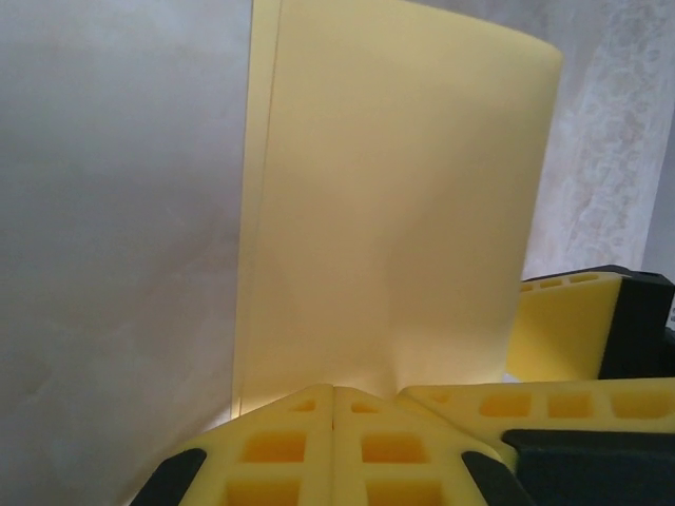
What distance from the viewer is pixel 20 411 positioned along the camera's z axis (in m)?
0.07

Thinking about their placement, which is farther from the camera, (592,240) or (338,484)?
(592,240)

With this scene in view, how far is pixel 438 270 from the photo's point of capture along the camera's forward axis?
12.4cm

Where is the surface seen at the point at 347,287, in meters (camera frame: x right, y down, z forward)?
(0.004, 0.008, 0.107)

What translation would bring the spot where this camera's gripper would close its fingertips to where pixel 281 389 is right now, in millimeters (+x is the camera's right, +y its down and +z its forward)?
(-13, -1, 10)

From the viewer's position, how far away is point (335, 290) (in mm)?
105

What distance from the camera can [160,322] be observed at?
7.9 centimetres

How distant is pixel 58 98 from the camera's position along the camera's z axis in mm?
60

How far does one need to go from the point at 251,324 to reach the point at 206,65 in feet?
0.18

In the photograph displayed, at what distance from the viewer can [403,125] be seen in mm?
106

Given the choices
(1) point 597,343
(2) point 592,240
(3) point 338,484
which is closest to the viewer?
(3) point 338,484

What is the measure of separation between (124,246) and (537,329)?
14.8 cm

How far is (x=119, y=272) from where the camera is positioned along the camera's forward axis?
0.235ft

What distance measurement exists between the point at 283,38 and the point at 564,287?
5.21 inches

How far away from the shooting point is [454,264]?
0.415 feet

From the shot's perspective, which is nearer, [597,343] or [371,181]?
[371,181]

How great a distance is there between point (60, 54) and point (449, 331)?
119 mm

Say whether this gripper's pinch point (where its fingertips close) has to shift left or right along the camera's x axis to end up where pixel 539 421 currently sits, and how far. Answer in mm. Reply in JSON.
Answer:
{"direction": "right", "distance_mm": 39}

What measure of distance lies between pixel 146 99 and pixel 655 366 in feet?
0.58

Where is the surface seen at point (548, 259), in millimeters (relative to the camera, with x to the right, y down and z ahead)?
(127, 2, 239)

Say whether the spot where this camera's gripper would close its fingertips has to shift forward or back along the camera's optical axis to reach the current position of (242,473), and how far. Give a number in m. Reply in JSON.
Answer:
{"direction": "back", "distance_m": 0.035}

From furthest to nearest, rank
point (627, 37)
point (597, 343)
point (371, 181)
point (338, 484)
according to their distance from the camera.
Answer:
point (627, 37), point (597, 343), point (371, 181), point (338, 484)

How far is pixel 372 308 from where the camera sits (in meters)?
0.11

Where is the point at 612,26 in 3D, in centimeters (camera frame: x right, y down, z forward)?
(16.3, -13.3, 23.7)

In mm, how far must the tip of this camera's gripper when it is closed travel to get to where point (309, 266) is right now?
33

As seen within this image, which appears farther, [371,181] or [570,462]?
[371,181]

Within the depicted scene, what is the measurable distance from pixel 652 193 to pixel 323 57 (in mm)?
520
